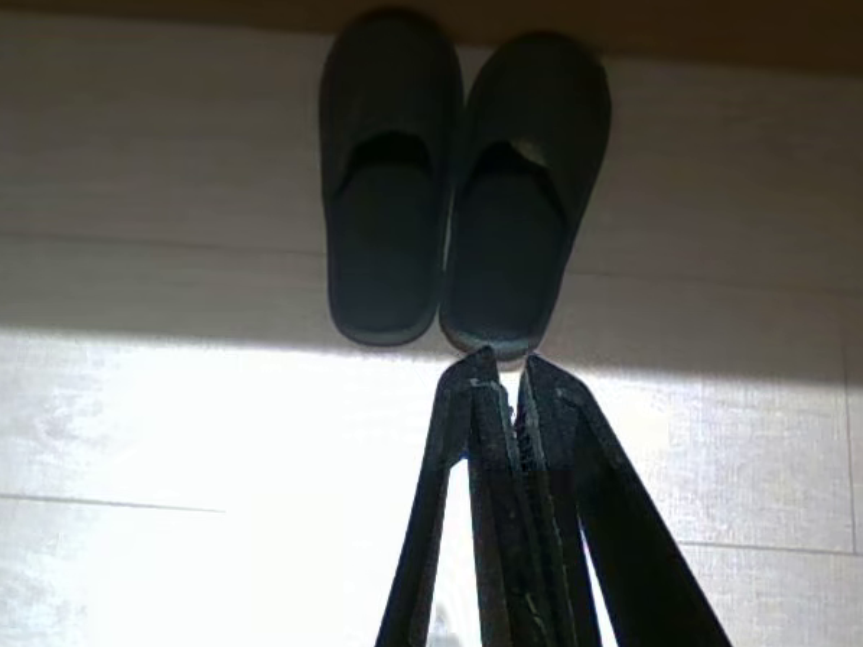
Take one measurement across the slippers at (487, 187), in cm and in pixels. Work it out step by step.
Physical span ≈ 19.7 cm
Endpoints: (323, 170), (590, 198)
Apparent span = √((590 - 323)² + (198 - 170)²) = 268 px
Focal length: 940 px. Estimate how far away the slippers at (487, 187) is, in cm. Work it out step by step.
Depth = focal length · physical span / apparent span = 940 · 19.7 / 268 = 69.1 cm
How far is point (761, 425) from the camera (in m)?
0.670
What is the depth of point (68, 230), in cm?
69.4
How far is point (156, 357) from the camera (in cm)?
67.1
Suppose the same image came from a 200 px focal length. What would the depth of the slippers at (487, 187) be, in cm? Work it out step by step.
Depth = focal length · physical span / apparent span = 200 · 19.7 / 268 = 14.7 cm
